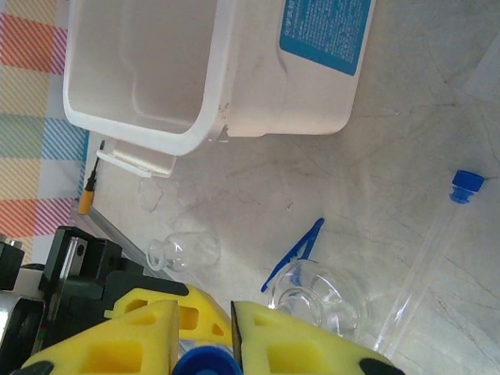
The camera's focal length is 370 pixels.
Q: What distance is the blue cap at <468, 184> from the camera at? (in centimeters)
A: 23.5 cm
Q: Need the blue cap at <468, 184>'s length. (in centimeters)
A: 2.2 cm
